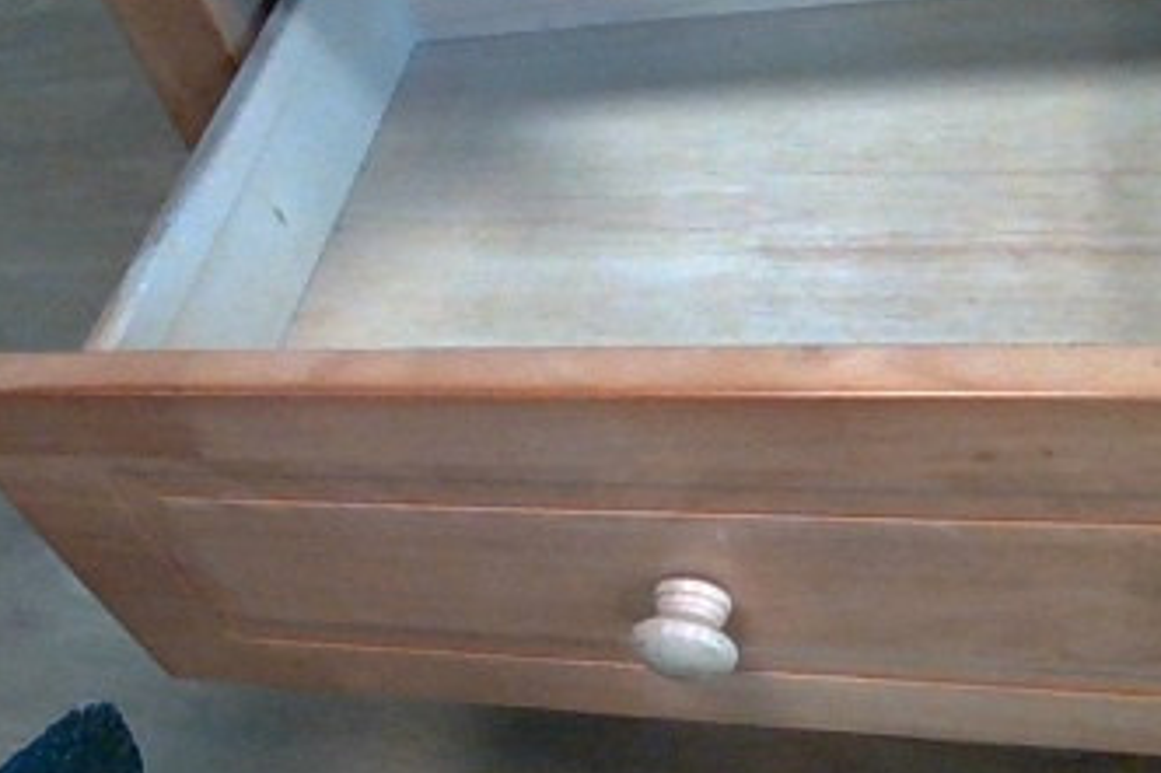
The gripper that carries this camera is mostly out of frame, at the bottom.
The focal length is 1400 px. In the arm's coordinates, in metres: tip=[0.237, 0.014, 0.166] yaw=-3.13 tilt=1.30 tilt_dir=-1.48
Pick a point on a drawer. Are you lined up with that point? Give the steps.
Drawer: pixel (834, 215)
Going straight down, the gripper lands: below the image
Gap right in the image ~ 0.031 m
Gap up in the image ~ 0.312 m
Image right, in the arm's axes = (cos(yaw), sin(yaw)) = (cos(-3.13), sin(-3.13)) = (-1.000, -0.012)
Image up, in the arm's axes = (-sin(yaw), cos(yaw)) = (0.012, -1.000)
Move = gap right * image right + gap up * image up = 0.031 * (-1.000, -0.012) + 0.312 * (0.012, -1.000) = (-0.027, -0.312) m
Target = tip + move = (0.237, 0.014) + (-0.027, -0.312) = (0.210, -0.298) m
Distance to move = sqrt((-0.027)**2 + (-0.312)**2) = 0.313 m
Lined up (within 0.02 m)? 0.313 >= 0.02, so no
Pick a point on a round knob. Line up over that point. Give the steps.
Round knob: pixel (683, 624)
Going straight down, the gripper lands: below the image
Gap right in the image ~ -0.023 m
Gap up in the image ~ 0.135 m
Image right, in the arm's axes = (cos(yaw), sin(yaw)) = (cos(-3.13), sin(-3.13)) = (-1.000, -0.012)
Image up, in the arm's axes = (-sin(yaw), cos(yaw)) = (0.012, -1.000)
Move = gap right * image right + gap up * image up = -0.023 * (-1.000, -0.012) + 0.135 * (0.012, -1.000) = (0.025, -0.135) m
Target = tip + move = (0.237, 0.014) + (0.025, -0.135) = (0.262, -0.121) m
Distance to move = sqrt(0.025**2 + (-0.135)**2) = 0.137 m
Lined up already (within 0.02 m)? 0.137 >= 0.02, so no
